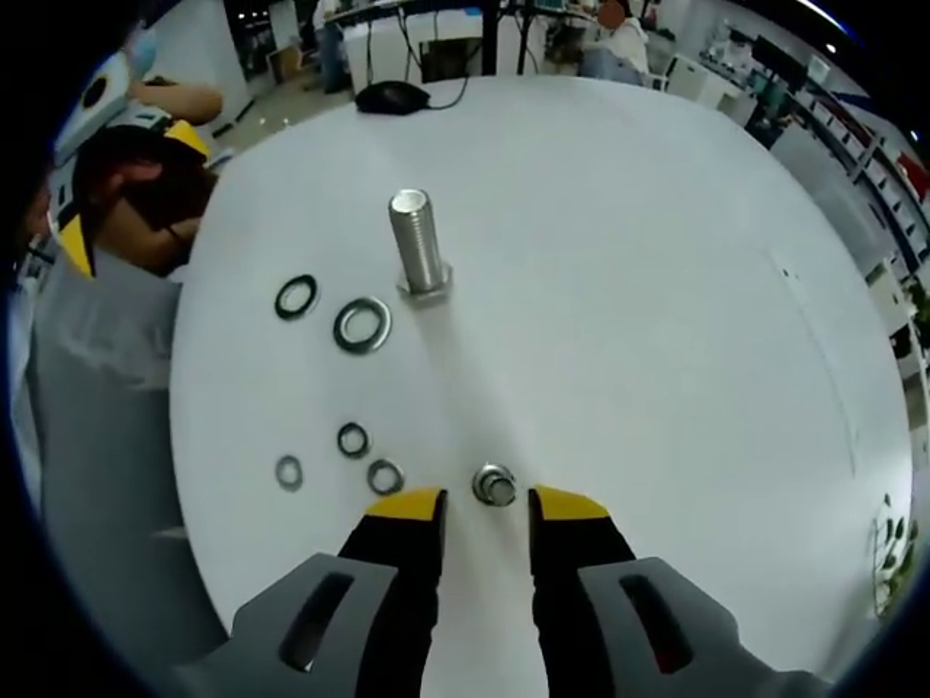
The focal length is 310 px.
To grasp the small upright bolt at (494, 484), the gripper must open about 20 millimeters.
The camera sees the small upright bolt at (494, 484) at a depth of 138 millimeters.
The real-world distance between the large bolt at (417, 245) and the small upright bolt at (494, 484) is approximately 119 millimeters.
